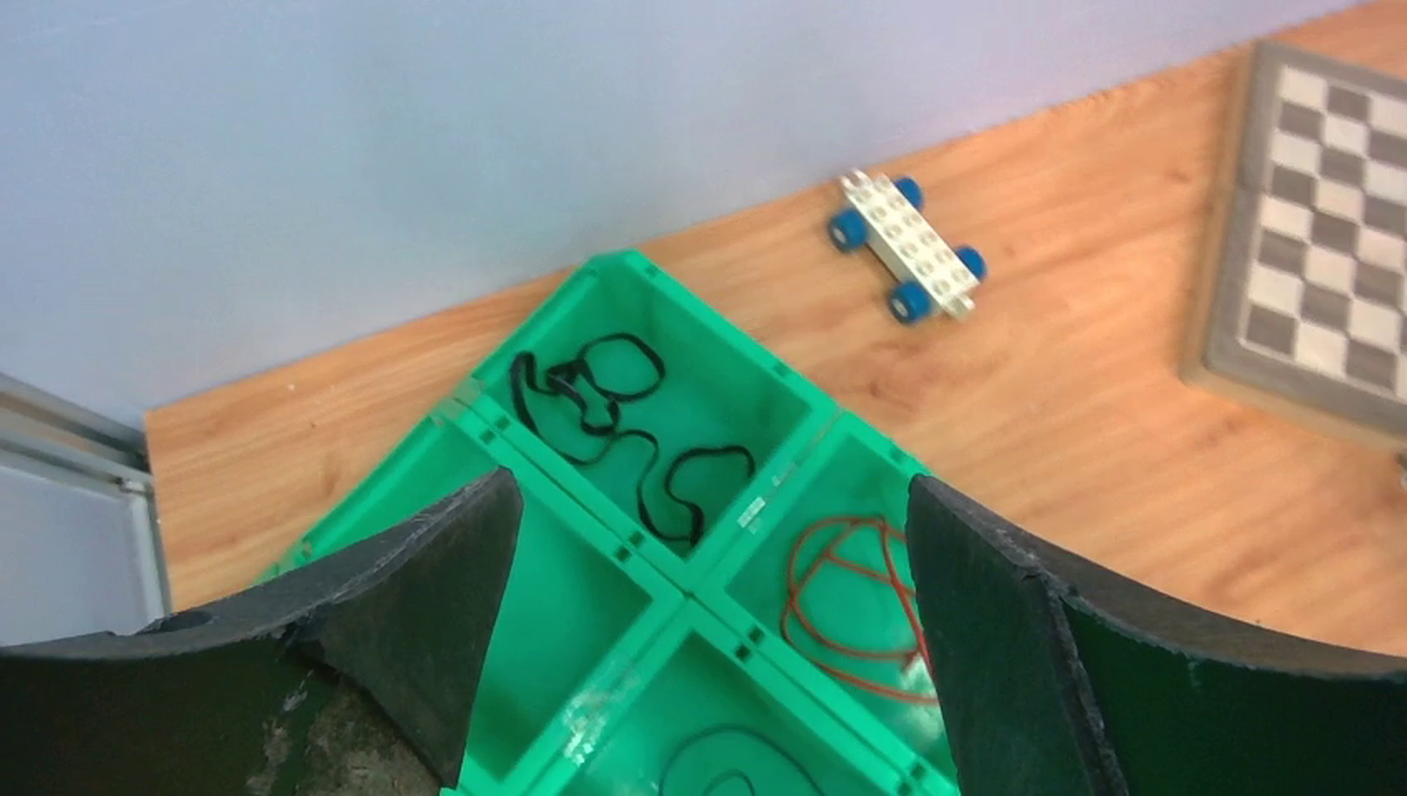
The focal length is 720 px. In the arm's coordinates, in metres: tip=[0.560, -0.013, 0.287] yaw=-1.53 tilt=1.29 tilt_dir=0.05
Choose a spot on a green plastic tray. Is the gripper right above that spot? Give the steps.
Green plastic tray: at (735, 398)
Spot straight below the gripper: (713, 605)
Offset right in the image ≈ 0.012 m
Offset up in the image ≈ 0.124 m
Image right, in the arm's axes = (cos(yaw), sin(yaw)) = (cos(-1.53), sin(-1.53)) = (0.041, -0.999)
Image up, in the arm's axes = (-sin(yaw), cos(yaw)) = (0.999, 0.041)
Move = offset right × image right + offset up × image up = 0.012 × (0.041, -0.999) + 0.124 × (0.999, 0.041) = (0.124, -0.007) m
Goal = tip + move = (0.560, -0.013) + (0.124, -0.007) = (0.684, -0.020) m
Distance to move = √(0.124² + (-0.007)²) = 0.124 m
Lined up (within 0.02 m)? 0.124 ≥ 0.02, so no
